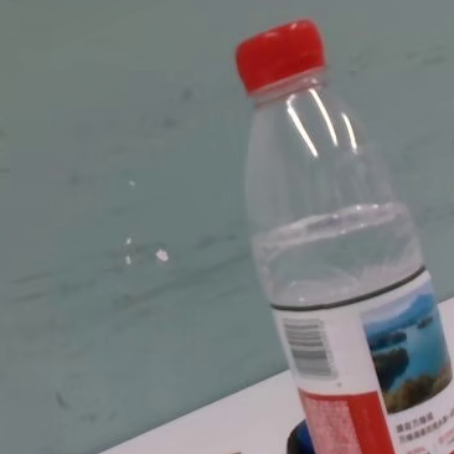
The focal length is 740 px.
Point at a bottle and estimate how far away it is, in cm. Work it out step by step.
Position in the image: (336, 248)
Edges: (265, 294), (419, 246)
Span in the image = sqrt((419 - 265)^2 + (294 - 246)^2) = 161 px
Real span ≈ 6.2 cm
Depth = focal length * real span / span in the image = 740 * 6.2 / 161 = 28.5 cm
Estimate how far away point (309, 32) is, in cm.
27.6
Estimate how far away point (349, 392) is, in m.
0.285
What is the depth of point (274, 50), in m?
0.274
